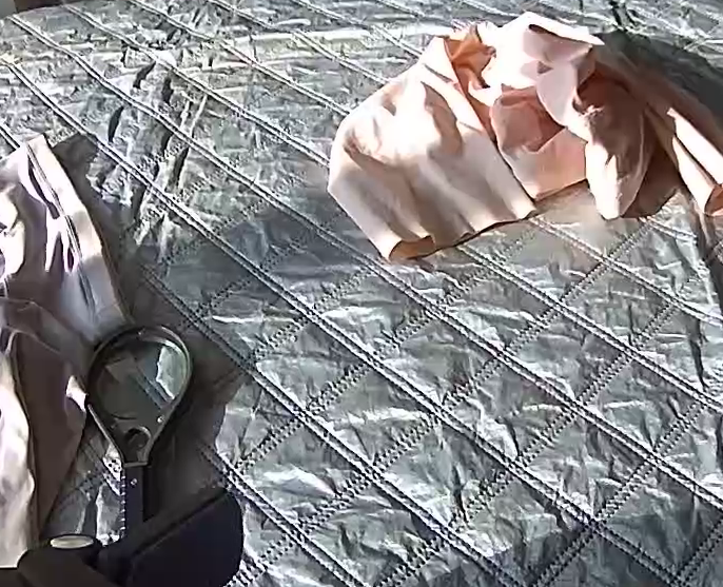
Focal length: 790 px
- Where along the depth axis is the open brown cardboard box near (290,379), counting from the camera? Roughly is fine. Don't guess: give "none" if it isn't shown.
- none
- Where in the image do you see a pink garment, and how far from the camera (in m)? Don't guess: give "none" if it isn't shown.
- (534,133), 0.41 m
